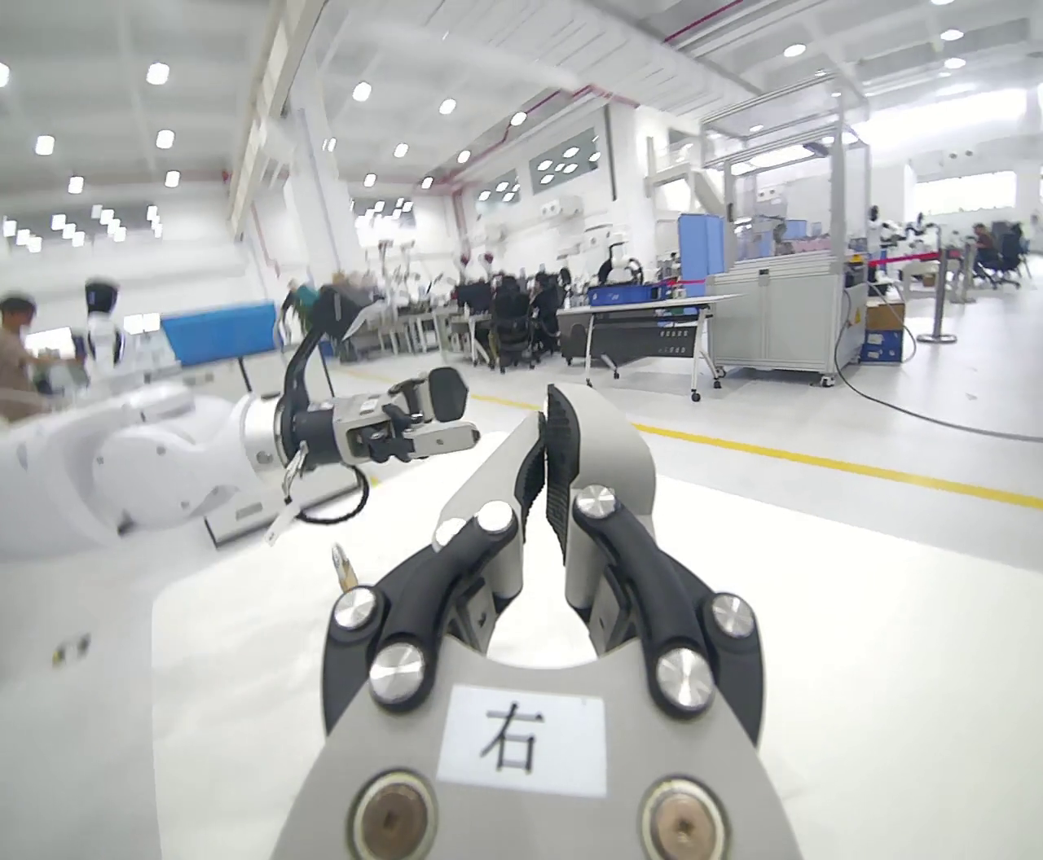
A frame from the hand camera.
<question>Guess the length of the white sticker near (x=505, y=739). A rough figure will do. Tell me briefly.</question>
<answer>I make the white sticker near (x=505, y=739) about 2 cm.</answer>
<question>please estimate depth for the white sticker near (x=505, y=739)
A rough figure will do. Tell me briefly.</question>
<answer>Approximately 5 cm.</answer>
